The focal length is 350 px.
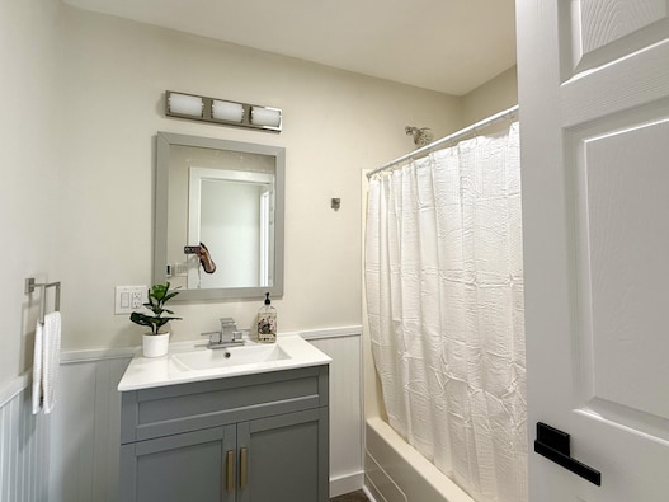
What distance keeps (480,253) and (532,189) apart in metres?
0.53

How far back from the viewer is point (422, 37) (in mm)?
1780

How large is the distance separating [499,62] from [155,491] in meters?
2.65

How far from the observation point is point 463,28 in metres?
1.71

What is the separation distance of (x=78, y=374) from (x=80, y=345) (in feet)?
0.41

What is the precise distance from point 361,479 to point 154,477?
1271 millimetres

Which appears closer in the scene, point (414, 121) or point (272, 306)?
point (272, 306)

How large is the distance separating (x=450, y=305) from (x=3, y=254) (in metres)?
1.65

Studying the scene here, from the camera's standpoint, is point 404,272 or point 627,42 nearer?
point 627,42

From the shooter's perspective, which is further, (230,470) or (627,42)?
(230,470)

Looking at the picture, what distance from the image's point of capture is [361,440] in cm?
212

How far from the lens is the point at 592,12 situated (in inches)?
29.1

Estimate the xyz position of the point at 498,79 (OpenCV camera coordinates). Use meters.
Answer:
(1.03, -1.08, 2.15)

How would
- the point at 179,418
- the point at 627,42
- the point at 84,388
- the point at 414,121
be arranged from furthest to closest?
1. the point at 414,121
2. the point at 84,388
3. the point at 179,418
4. the point at 627,42

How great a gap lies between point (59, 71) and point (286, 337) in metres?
1.63

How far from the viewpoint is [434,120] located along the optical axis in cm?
239

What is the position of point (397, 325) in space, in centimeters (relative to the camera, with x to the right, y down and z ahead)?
(35, 40, 191)

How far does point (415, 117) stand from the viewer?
2.32 m

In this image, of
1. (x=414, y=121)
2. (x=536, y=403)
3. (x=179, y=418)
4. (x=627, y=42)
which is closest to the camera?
(x=627, y=42)

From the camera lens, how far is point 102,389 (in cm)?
160

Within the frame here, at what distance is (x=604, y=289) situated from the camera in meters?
0.72

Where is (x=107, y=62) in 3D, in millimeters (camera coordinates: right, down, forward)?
(-1066, -885, 1608)

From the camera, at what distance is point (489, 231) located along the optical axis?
4.39 ft
